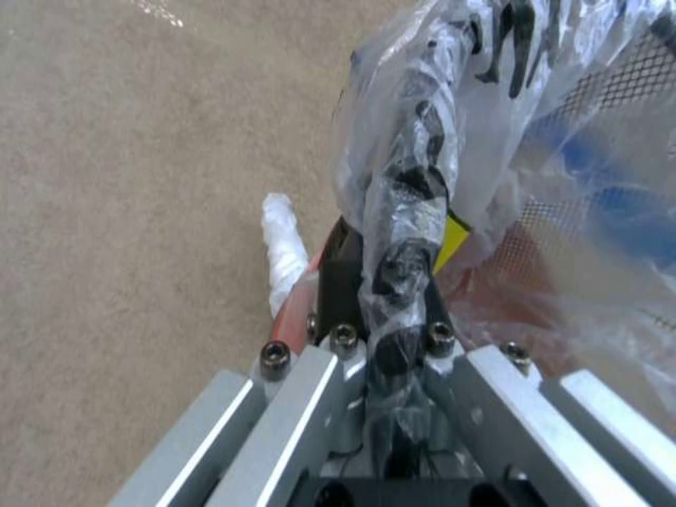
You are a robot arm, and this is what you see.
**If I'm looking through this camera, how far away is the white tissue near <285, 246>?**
Depth: 43 centimetres.

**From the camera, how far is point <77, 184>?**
43 centimetres, roughly.

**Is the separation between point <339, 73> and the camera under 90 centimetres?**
yes

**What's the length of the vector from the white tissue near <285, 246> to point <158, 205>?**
I get 18 centimetres.

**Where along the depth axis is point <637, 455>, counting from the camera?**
7 centimetres.

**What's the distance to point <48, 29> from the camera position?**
Maybe 48 centimetres.

